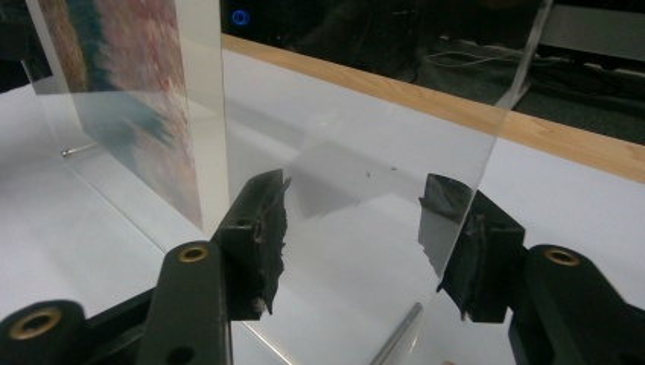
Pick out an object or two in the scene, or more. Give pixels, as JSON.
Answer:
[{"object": "acrylic sheet", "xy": [487, 152]}]

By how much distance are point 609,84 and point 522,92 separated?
424mm

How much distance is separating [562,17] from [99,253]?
5.647 feet

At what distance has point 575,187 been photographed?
24.6cm

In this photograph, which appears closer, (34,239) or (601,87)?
(34,239)

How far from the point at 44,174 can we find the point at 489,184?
1.247 feet

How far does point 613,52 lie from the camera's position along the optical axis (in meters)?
1.337

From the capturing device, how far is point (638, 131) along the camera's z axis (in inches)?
52.19

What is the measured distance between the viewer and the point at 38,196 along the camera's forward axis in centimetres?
27.4

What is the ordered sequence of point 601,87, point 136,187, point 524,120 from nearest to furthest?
point 136,187, point 524,120, point 601,87

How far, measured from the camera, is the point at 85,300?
20.1cm

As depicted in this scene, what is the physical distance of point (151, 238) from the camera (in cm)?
23.4

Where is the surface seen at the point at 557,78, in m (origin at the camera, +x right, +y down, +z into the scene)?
(1.184, -0.523, 1.650)

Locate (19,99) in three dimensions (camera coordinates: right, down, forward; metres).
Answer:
(-0.374, -0.102, 0.406)

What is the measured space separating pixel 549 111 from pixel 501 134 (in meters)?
1.432

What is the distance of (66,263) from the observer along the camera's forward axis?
8.75 inches

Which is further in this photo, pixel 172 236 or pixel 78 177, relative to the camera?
pixel 78 177

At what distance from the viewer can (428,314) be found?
18.2 cm
